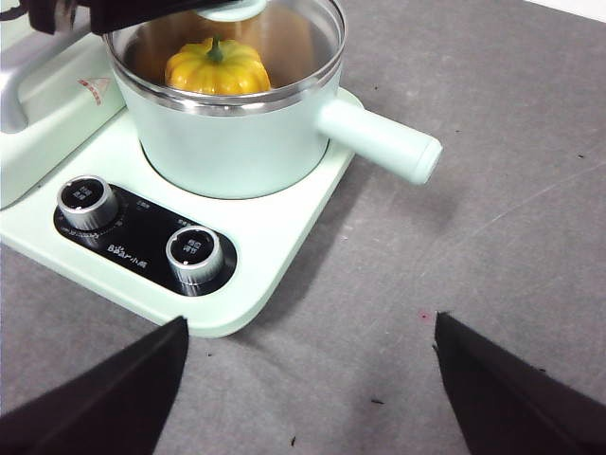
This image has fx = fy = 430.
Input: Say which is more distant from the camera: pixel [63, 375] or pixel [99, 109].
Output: Pixel [99, 109]
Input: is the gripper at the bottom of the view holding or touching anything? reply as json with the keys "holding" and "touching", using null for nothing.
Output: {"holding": null, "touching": null}
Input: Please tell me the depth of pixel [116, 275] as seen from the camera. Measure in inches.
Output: About 10.8 in
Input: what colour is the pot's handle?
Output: the handle is a pale mint green.
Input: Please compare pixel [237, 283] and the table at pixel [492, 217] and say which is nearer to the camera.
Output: Pixel [237, 283]
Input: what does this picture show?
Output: a pale mint green electric cooker with a pot on it sits on a dark grey surface, with a small yellow-orange pumpkin inside the pot and dark gripper parts at the edges of the view.
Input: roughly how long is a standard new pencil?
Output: about 19 cm
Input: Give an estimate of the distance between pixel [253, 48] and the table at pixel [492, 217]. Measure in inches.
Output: About 10.1 in
